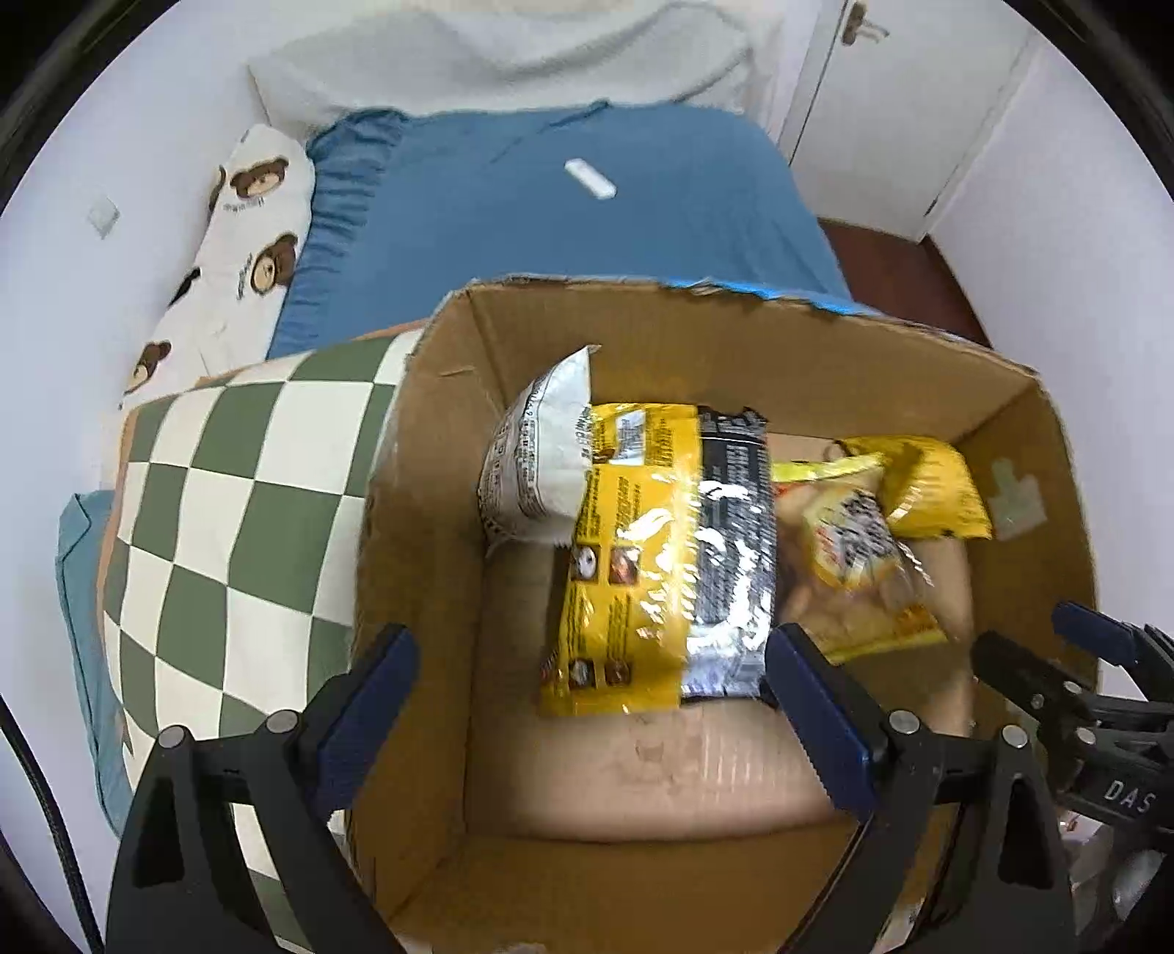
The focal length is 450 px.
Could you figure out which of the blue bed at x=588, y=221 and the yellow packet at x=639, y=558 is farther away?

The blue bed.

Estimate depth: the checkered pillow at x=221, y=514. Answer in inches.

9.1 inches.

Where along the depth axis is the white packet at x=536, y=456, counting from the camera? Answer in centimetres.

18.3 centimetres.

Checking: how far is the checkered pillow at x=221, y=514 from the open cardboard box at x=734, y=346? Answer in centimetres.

32.6 centimetres.

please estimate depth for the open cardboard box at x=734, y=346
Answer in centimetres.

18.7 centimetres.

